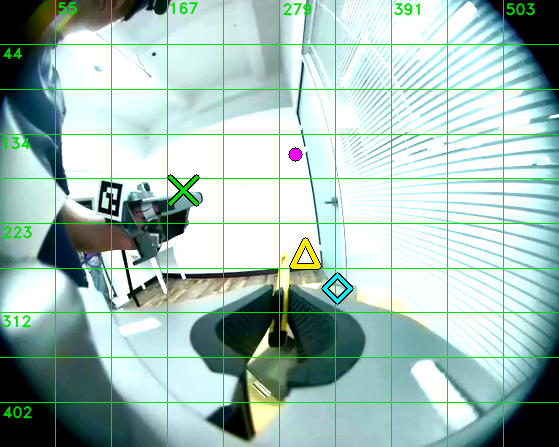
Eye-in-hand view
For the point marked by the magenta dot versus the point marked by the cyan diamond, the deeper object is the point marked by the magenta dot.
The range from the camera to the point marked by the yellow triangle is 6.2 ft.
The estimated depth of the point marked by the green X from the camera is 6.4 ft.
